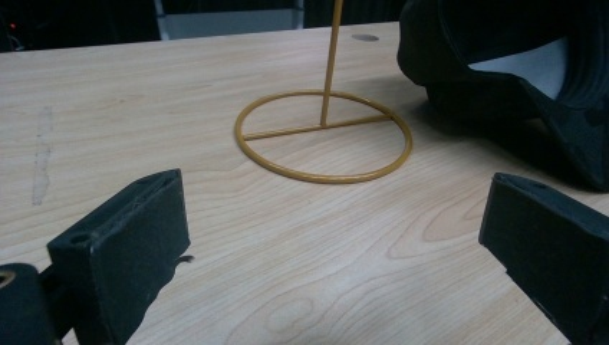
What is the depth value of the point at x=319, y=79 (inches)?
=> It's 15.4 in away.
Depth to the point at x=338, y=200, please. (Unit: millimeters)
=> Around 213 mm.
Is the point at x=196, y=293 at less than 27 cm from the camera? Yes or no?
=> Yes
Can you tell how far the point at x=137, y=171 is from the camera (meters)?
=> Roughly 0.225 m.
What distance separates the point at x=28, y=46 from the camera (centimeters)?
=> Roughly 144.8 cm from the viewpoint.
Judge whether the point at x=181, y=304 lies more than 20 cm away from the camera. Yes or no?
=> No
